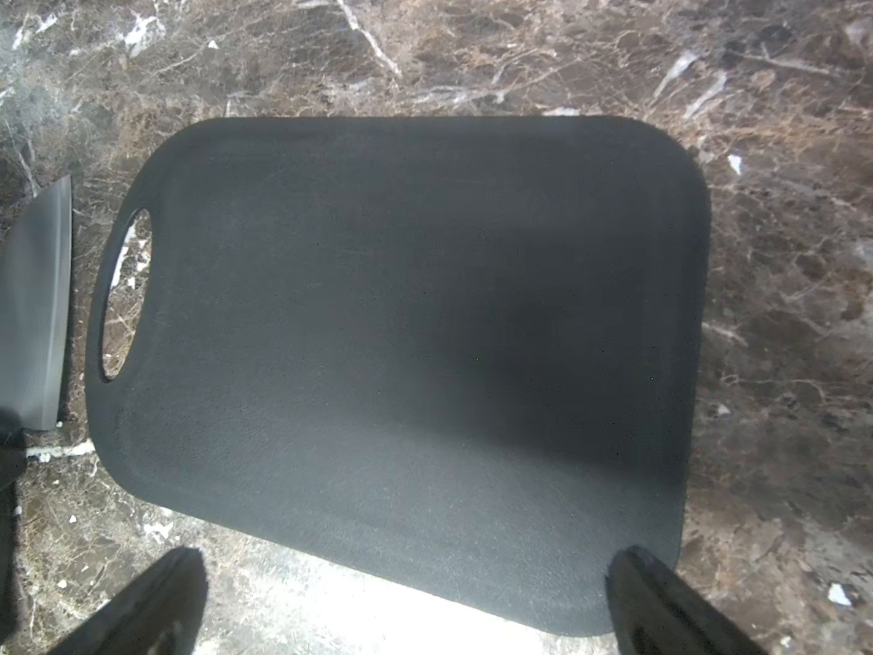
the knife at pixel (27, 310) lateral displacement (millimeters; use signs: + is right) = -238
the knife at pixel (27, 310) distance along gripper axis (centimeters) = 17.4
